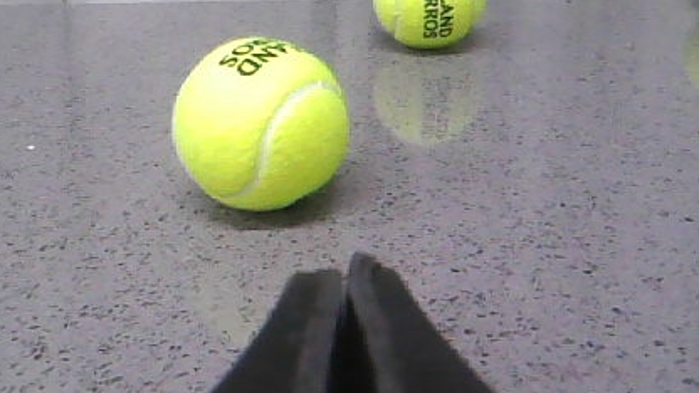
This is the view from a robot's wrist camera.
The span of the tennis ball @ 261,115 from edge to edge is 0.07 meters.
